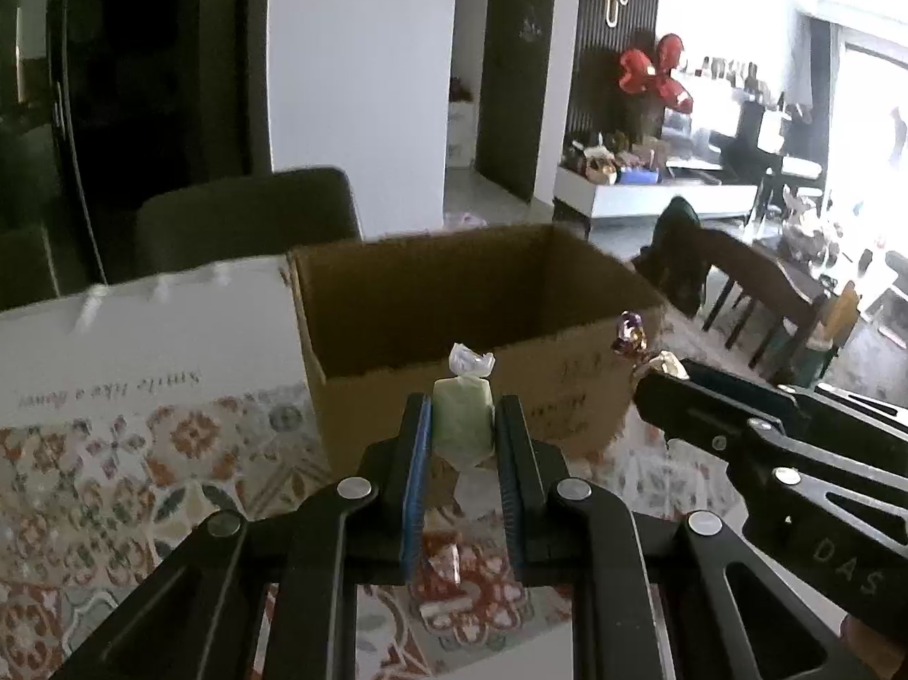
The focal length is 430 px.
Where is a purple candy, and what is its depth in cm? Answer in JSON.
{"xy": [634, 338], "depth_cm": 15.6}
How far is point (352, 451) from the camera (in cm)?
22.1
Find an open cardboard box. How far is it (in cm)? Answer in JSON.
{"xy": [468, 306], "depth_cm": 38.5}
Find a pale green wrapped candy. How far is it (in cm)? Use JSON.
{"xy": [463, 415], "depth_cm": 12.2}
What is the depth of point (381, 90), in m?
1.243
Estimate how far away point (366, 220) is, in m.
1.466
